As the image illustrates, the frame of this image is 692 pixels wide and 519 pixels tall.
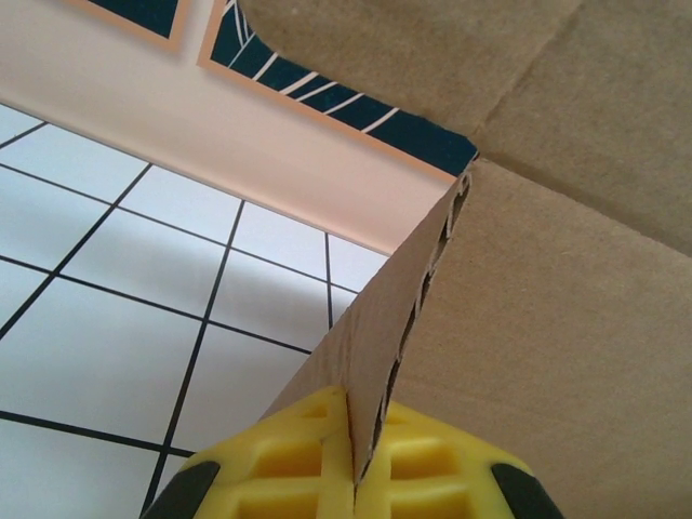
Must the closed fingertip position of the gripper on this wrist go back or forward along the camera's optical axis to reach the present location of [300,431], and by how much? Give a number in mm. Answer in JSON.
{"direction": "back", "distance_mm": 20}

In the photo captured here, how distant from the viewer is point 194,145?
0.47m

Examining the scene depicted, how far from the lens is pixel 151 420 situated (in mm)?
228

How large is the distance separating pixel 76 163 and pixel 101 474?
289mm

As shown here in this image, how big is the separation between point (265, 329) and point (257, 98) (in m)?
0.26

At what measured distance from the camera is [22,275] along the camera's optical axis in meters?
0.26

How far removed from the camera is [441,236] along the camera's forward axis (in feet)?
0.24

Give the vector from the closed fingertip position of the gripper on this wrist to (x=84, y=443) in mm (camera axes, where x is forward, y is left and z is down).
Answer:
(110, 126, 53)

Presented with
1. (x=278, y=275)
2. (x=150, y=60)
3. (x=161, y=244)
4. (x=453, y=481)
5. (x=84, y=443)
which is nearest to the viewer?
(x=453, y=481)

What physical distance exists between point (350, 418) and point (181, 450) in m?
0.18

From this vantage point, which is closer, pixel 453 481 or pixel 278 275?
pixel 453 481

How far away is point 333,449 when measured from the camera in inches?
2.71

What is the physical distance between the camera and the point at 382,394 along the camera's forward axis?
0.219ft

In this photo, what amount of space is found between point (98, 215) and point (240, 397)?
0.19m

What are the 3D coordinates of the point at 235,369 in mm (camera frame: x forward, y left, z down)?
(281, 72, 71)

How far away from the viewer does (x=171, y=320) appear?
11.35 inches

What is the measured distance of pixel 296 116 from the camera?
465mm

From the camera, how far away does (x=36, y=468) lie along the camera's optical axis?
187mm

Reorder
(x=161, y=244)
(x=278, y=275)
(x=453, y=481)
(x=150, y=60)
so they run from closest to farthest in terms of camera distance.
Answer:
(x=453, y=481) → (x=161, y=244) → (x=278, y=275) → (x=150, y=60)

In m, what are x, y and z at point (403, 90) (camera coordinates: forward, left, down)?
(0.064, -0.009, -0.026)

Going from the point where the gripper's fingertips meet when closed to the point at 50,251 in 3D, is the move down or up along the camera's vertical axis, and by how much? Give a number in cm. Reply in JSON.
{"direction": "up", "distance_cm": 4.1}

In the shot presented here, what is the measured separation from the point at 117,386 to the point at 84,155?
26.1 cm

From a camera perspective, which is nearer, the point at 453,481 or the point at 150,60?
the point at 453,481

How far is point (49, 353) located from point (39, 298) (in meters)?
0.04

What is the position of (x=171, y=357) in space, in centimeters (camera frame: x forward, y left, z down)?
(26.5, 10.7, 5.9)

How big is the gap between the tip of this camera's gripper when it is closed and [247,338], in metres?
0.23

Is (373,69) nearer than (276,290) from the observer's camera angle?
Yes
